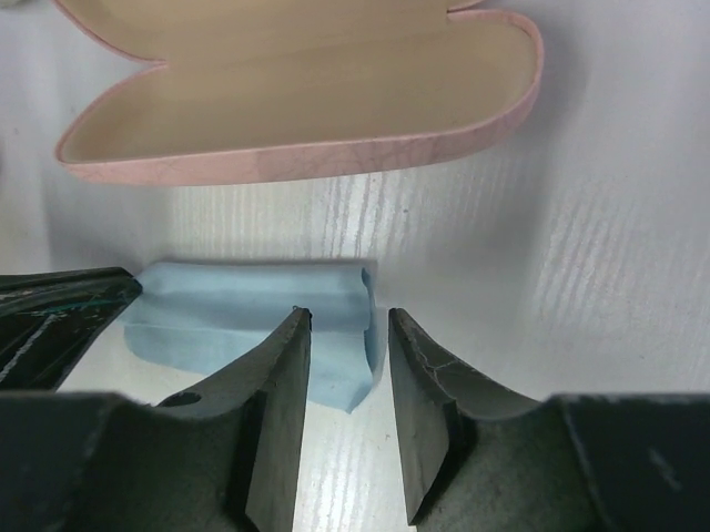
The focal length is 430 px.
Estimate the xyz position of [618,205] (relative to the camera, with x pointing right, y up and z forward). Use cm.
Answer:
(8.2, 1.9, 13.4)

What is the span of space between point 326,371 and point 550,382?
0.09 meters

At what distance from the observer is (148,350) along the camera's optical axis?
222mm

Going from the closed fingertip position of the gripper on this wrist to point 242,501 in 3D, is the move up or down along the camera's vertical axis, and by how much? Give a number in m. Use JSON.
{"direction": "down", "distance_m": 0.019}

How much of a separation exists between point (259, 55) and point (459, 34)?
0.238ft

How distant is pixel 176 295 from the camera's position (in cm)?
20.6

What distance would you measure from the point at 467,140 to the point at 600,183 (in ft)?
0.20

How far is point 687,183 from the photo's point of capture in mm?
127

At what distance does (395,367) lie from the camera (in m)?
0.12

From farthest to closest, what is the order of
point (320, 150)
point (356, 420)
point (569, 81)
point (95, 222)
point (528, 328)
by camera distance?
point (95, 222) > point (356, 420) > point (528, 328) > point (569, 81) > point (320, 150)

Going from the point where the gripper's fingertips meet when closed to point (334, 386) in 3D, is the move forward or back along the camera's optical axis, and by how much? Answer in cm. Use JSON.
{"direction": "forward", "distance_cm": 3.8}

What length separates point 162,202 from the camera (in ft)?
0.64

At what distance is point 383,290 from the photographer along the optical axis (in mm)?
169

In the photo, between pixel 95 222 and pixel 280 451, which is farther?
pixel 95 222

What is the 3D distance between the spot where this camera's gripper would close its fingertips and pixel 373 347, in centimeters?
3.2

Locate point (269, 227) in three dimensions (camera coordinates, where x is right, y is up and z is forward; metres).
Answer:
(-0.036, 0.016, 0.180)

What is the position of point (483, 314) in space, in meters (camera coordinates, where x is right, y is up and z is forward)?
(0.047, -0.017, 0.157)

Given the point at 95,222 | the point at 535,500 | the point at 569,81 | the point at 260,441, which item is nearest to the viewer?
the point at 535,500

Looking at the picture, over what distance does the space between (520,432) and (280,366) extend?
60 millimetres

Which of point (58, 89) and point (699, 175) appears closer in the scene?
point (699, 175)

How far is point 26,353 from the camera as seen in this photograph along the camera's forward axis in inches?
6.98

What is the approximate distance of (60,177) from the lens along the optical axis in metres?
0.21

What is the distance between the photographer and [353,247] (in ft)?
0.55

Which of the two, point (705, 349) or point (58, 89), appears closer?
point (705, 349)

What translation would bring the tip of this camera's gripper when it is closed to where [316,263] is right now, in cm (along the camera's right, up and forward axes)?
(-1.4, 1.9, 2.6)

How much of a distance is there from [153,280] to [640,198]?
0.20 meters

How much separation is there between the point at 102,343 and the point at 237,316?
0.09 m
